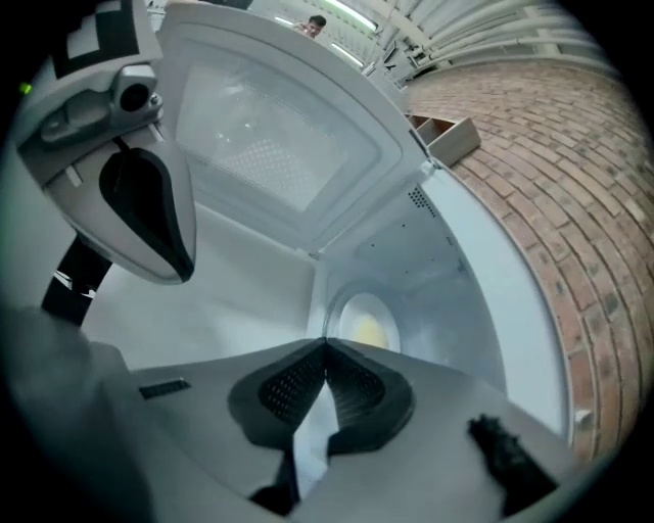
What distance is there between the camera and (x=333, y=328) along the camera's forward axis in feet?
0.65

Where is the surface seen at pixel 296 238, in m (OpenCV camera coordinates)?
(-0.055, -0.039, 0.257)

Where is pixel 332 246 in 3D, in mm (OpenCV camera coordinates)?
(6, -25, 257)

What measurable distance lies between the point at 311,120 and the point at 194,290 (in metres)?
0.24

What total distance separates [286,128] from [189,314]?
239 millimetres

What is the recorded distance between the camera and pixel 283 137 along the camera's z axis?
0.14 m

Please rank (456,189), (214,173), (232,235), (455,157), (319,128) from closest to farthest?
(456,189) < (319,128) < (214,173) < (232,235) < (455,157)

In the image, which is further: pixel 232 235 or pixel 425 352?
pixel 425 352

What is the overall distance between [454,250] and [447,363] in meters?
0.22

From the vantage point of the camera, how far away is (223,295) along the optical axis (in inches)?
7.03

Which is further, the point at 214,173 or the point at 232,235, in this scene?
the point at 232,235

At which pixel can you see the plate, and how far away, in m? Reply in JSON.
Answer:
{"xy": [368, 327], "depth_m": 0.230}

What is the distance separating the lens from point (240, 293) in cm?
19.4

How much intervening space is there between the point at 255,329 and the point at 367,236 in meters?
0.20

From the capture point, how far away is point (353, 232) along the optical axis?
226 mm

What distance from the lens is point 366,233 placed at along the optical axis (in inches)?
8.69

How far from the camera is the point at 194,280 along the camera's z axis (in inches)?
6.42

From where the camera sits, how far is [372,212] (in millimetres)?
197
